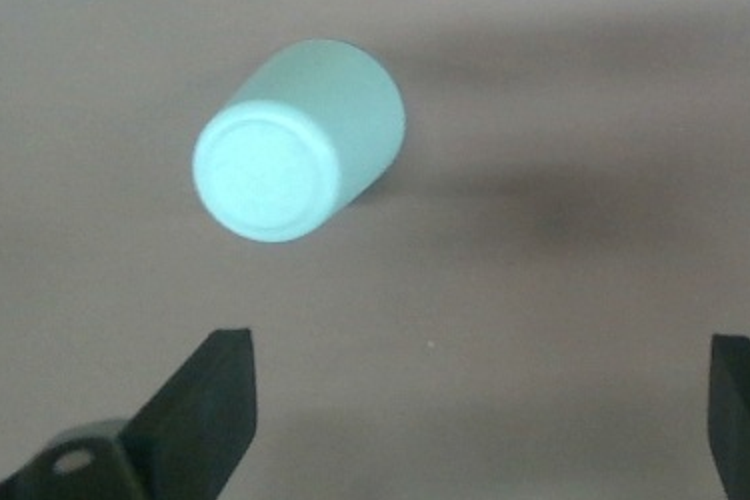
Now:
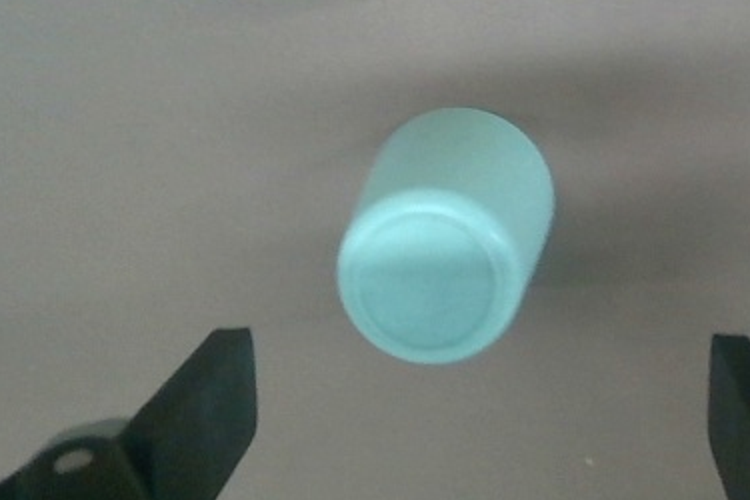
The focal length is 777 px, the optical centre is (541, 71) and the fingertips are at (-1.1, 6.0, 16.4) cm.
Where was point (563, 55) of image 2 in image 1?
out of view
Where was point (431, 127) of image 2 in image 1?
[298, 55]
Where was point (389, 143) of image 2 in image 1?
[264, 65]
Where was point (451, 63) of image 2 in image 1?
[321, 0]
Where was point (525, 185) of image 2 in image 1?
[368, 109]
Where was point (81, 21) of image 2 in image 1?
out of view
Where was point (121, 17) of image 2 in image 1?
out of view
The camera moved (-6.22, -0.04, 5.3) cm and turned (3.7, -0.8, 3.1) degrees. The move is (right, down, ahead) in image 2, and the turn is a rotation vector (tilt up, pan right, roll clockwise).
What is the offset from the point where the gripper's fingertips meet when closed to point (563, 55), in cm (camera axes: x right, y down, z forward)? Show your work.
Match in image 1: out of view, so can't triangulate
Depth by eye ≈ 30.4 cm
Right of the camera = (x − centre x) × depth / focal length = (563 − 541) × 30.4 / 777 = 0.9 cm
Down from the camera = (y − centre y) × depth / focal length = (55 − 71) × 30.4 / 777 = -0.6 cm
From the fingertips = (right, down, depth) − fingertips = (0.9, -0.6, 30.4) − (-1.1, 6.0, 16.4) = (2.0, -6.6, 14.0) cm
Would closing now pinch that exact spot? no
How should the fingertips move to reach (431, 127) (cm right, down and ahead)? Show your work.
Match in image 1: (298, 55)
Lens distortion: small
Without the rotation = (298, 55) rotated by (-3.7, 0.8, -3.1) degrees = (310, 118)
Parallax in x = 310 − 431 = -121 px
Pixels from centre = 310 − 541 = -231 px
Depth = (focal length × move right − pixels from centre × move ahead) / parallax = (777 × (-6.22) − (-231) × 5.3) / (-121) = (-4832.94 − (-1224.3)) / (-121) = -3608.64 / (-121) = 29.8 cm
Right of the camera = (x − centre x) × depth / focal length = (431 − 541) × 29.8 / 777 = -4.2 cm
Down from the camera = (y − centre y) × depth / focal length = (127 − 71) × 29.8 / 777 = 2.1 cm
From the fingertips = (right, down, depth) − fingertips = (-4.2, 2.1, 29.8) − (-1.1, 6.0, 16.4) = (-3.1, -3.9, 13.4) cm
Would closing now pinch that exact spot? no
